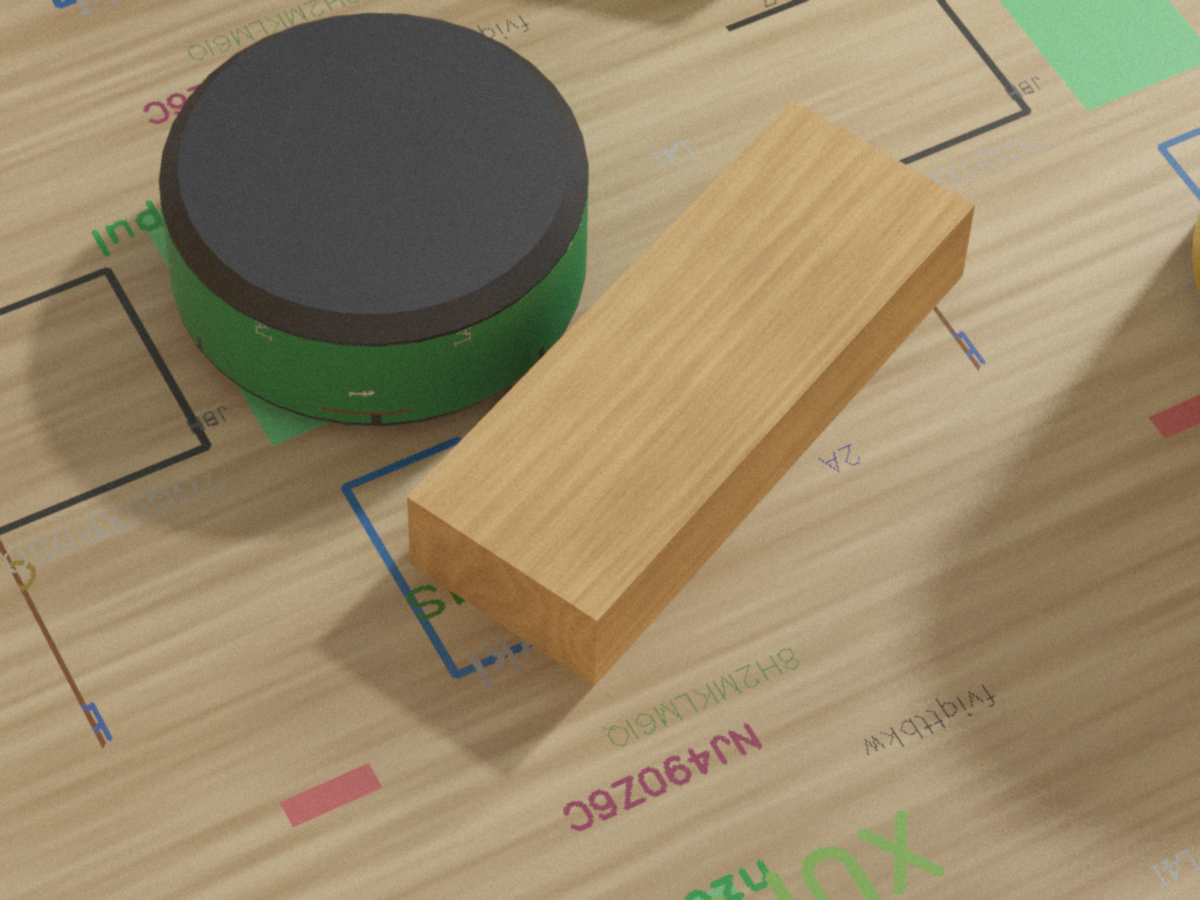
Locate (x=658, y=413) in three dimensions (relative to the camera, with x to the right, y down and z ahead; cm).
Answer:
(1.1, -0.7, 66.5)

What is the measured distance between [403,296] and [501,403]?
2.8 centimetres

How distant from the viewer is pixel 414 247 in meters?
0.67

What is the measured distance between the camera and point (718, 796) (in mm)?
643

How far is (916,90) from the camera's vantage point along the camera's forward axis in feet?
2.44

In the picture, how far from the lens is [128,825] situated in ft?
2.09

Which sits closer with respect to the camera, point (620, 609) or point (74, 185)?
point (620, 609)

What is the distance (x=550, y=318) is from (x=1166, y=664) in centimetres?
13.8

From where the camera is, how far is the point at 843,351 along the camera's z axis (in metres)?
0.68

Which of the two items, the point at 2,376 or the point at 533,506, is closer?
the point at 533,506

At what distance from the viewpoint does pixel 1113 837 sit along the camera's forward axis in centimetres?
64.0

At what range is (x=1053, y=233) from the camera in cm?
72.2

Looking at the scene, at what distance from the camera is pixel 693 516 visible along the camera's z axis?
2.140 feet

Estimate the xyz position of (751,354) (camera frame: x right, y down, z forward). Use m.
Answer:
(0.029, -0.019, 0.674)

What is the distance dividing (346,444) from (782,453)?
0.283 ft

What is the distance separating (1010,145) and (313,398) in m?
0.16

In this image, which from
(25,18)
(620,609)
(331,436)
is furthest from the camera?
(25,18)
